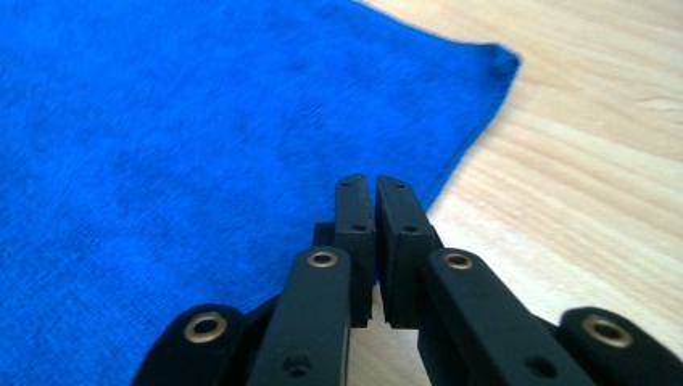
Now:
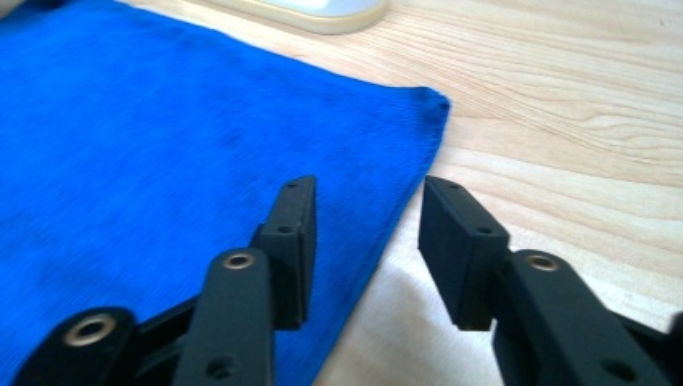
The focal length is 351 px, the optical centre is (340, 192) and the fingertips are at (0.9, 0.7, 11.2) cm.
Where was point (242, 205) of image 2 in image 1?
[307, 128]
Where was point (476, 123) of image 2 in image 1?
[536, 88]
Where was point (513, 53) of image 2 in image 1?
[578, 28]
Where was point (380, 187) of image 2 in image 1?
[442, 131]
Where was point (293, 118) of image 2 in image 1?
[359, 57]
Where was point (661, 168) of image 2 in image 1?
out of view
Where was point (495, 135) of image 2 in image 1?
[554, 102]
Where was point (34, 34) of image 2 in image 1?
out of view
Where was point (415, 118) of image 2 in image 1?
[481, 73]
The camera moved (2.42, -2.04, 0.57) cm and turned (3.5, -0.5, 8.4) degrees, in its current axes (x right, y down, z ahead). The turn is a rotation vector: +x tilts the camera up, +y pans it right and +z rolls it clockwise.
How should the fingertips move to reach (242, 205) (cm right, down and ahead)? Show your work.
In image 1: (307, 128)
Lens distortion: small
Corrected for the turn = (307, 128) rotated by (-3.5, 0.5, -8.4) degrees = (303, 155)
Disparity in x = 303 - 242 = 61 px
Pixels from centre = 303 - 340 = -37 px
Depth = (focal length × move right - pixels from centre × move ahead) / disparity = (351 × 2.42 - (-37) × 0.57) / 61 = (849.42 - (-21.09)) / 61 = 870.51 / 61 = 14.3 cm
Right of the camera = (x - centre x) × depth / focal length = (242 - 340) × 14.3 / 351 = -4.0 cm
Down from the camera = (y - centre y) × depth / focal length = (205 - 192) × 14.3 / 351 = 0.5 cm
Offset = (right, down, depth) - fingertips = (-4.0, 0.5, 14.3) - (0.9, 0.7, 11.2) = (-4.9, -0.2, 3.1) cm
Is that point where the fingertips would close? no
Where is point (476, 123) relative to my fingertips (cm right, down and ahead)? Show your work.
In image 1: (536, 88)
Lens distortion: small
Corrected for the turn = (536, 88) rotated by (-3.5, 0.5, -8.4) degrees = (521, 83)
Disparity in x = 521 - 476 = 45 px
Pixels from centre = 521 - 340 = 181 px
Depth = (focal length × move right - pixels from centre × move ahead) / disparity = (351 × 2.42 - 181 × 0.57) / 45 = (849.42 - 103.17) / 45 = 746.25 / 45 = 16.6 cm
Right of the camera = (x - centre x) × depth / focal length = (476 - 340) × 16.6 / 351 = 6.4 cm
Down from the camera = (y - centre y) × depth / focal length = (123 - 192) × 16.6 / 351 = -3.3 cm
Offset = (right, down, depth) - fingertips = (6.4, -3.3, 16.6) - (0.9, 0.7, 11.2) = (5.5, -4.0, 5.4) cm
Is that point where the fingertips would close? no
